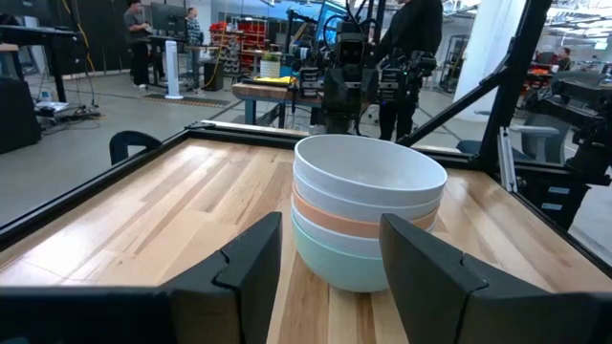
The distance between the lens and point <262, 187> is 553 millimeters.
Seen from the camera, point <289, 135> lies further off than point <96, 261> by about 472 millimeters.
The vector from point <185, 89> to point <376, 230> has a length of 5567 millimeters.
